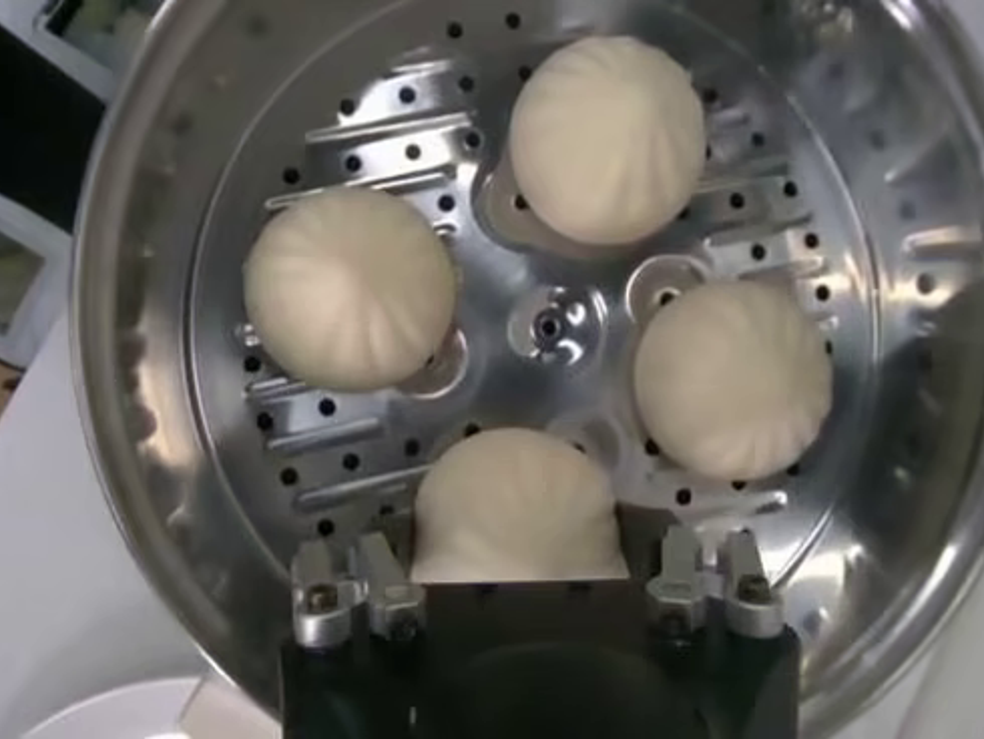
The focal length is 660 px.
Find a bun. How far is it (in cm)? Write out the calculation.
Position in the image: (517, 509)
Edges: (417, 506), (614, 503)
Size in pixels = sqrt((614 - 417)^2 + (506 - 503)^2) = 197 px
True size ≈ 7.0 cm
Depth = focal length * true size / size in pixels = 660 * 7.0 / 197 = 23.5 cm
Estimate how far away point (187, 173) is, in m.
0.227
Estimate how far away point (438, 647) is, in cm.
14.0
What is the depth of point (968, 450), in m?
0.207
